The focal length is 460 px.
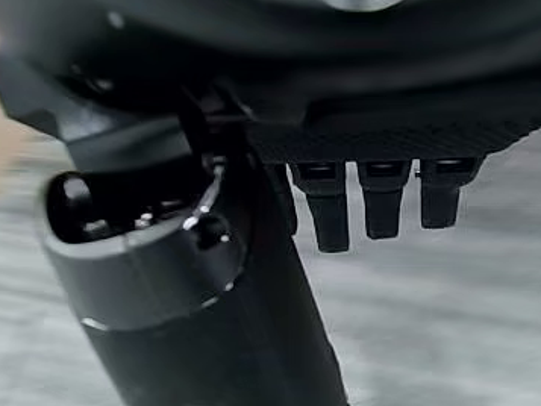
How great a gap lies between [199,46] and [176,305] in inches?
1.16

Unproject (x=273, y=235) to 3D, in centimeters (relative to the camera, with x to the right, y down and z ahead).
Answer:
(0.1, 0.5, 6.3)

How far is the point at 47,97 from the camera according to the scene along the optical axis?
5.9 centimetres

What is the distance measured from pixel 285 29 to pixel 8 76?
3.3 cm

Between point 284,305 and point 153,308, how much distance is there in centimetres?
1.7

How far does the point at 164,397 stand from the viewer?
0.064m

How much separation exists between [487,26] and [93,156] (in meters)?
0.047

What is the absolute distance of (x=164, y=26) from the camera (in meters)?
0.049

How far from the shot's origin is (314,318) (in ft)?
0.235

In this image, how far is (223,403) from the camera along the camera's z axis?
0.065m

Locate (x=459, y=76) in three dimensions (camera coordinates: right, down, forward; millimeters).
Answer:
(21, -14, 52)

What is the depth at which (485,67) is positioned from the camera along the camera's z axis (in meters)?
0.050

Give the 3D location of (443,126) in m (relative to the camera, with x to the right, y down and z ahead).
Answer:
(0.025, -0.011, 0.066)

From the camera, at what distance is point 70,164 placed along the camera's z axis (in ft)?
2.541

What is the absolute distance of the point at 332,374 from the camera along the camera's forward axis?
0.248 ft

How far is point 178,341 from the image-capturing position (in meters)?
0.060

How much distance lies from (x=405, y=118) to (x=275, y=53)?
2.2 centimetres

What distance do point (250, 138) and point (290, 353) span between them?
0.031 m
